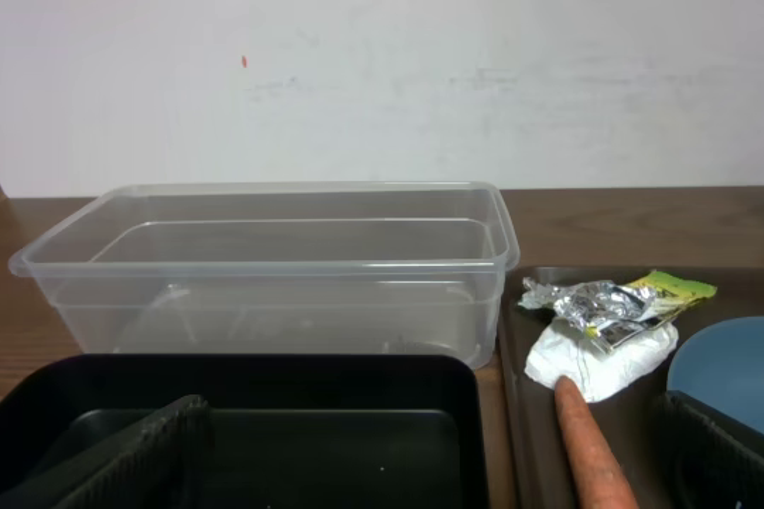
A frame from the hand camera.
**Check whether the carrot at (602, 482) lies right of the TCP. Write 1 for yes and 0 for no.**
1

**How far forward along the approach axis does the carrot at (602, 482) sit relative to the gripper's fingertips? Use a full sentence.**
Measured along the approach axis, the fingertips are short of the carrot at (602, 482) by 3.4 in.

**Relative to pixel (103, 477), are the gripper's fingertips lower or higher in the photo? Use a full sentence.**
In the photo, the gripper's fingertips appear higher than pixel (103, 477).

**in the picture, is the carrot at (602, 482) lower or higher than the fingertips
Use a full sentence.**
The carrot at (602, 482) is lower in the picture.

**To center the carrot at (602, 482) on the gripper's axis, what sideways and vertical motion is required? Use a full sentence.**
In the gripper's own frame, pointing the fingers straight at the carrot at (602, 482) calls for a shift of 3.4 in right and 5.2 in down.

